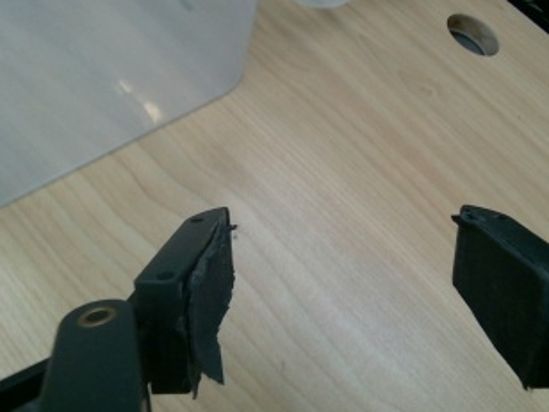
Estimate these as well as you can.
- Where along the depth axis is the spot at (236, 132), counting from the camera in cm?
- Close to 21.0 cm.
- Let me know the depth of the spot at (223, 345). Answer in cm.
- The camera is 16.0 cm from the spot at (223, 345).
- Please determine how far apart the spot at (177, 309) and the spot at (416, 170) are. Answer in cm.
- I'd say 18.9 cm.
- Okay, how far behind the spot at (191, 49) does the spot at (416, 170) sit in cm?
- About 4.7 cm further away.
- Estimate the camera's range to the spot at (261, 245). Answer in cm.
- Roughly 18.3 cm from the viewpoint.
- farther from camera: the spot at (198, 209) or the spot at (177, 309)?
- the spot at (198, 209)
